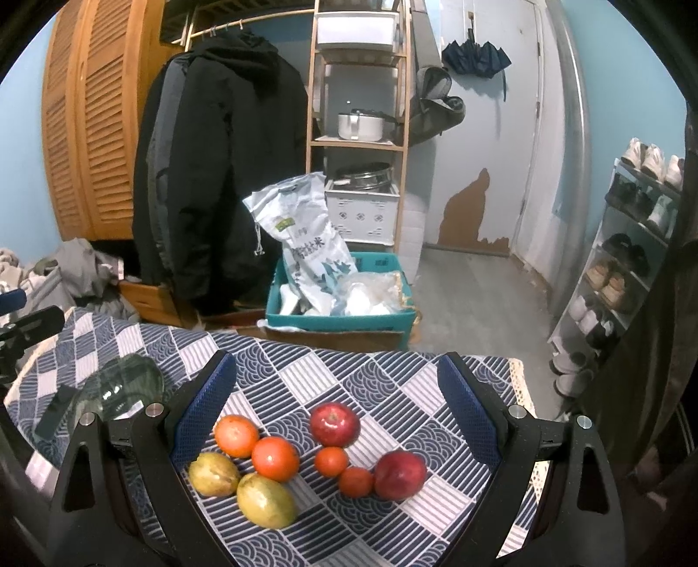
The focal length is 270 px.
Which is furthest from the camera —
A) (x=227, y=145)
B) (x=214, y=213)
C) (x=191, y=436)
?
(x=214, y=213)

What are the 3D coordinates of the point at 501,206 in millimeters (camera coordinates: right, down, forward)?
(1070, -496, 1480)

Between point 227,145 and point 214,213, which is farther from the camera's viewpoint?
point 214,213

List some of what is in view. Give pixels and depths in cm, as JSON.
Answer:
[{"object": "bowl", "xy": [124, 388], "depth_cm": 36.9}, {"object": "teal crate", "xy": [340, 301], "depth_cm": 65.3}]

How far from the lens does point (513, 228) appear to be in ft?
5.069

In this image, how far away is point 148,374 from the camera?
40.2 cm

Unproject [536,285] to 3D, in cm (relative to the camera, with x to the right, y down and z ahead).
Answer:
(125.4, 2.0, 135.7)

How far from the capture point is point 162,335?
0.482 meters

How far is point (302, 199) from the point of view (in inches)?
25.88

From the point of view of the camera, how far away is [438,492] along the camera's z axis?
0.269 meters

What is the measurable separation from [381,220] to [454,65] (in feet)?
3.660

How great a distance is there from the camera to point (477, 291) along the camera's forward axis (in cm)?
131.4

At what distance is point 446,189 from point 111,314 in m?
1.847

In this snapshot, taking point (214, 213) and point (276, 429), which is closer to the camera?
point (276, 429)

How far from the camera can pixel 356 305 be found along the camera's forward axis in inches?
25.18

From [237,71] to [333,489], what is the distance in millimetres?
924

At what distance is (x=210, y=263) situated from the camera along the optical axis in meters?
0.698

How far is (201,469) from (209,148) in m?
0.646
